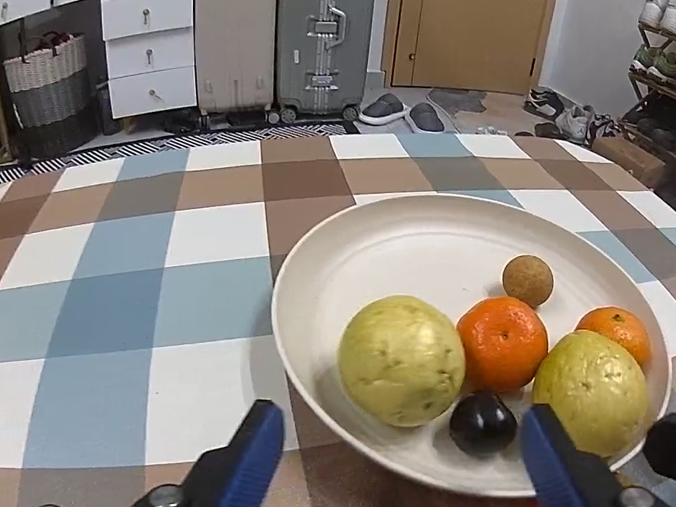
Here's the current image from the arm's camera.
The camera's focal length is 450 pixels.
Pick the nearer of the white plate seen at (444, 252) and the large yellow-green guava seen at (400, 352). the large yellow-green guava
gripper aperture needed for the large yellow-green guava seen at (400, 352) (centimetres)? 4.7 centimeters
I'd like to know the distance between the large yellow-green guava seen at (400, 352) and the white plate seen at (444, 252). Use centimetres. 12.8 centimeters
